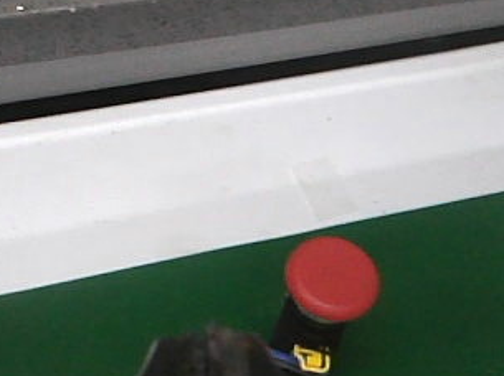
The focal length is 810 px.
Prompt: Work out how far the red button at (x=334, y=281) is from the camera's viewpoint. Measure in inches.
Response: 13.1 in

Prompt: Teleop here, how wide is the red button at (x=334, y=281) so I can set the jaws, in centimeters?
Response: 3.9 cm

